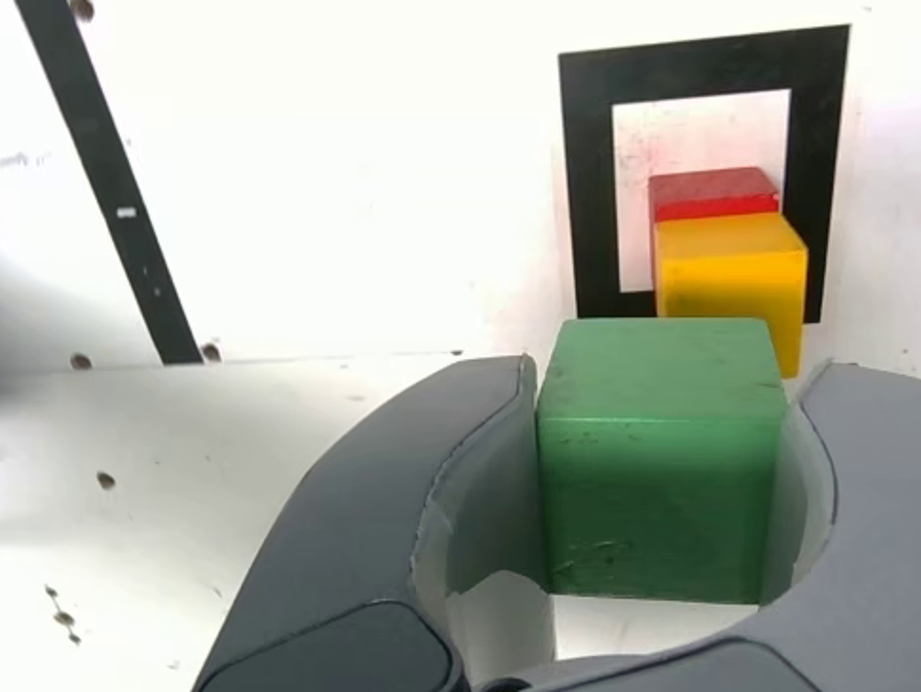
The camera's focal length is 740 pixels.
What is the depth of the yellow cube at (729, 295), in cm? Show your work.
Actual span ≈ 4.0 cm
Opposite edges: (657, 295), (804, 295)
Span in pixels = 804 − 657 = 147 px
Depth = focal length × actual span ÷ span in pixels = 740 × 4.0 ÷ 147 = 20.1 cm
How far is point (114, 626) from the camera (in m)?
0.430
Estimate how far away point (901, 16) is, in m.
0.240
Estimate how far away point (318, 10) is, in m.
0.254
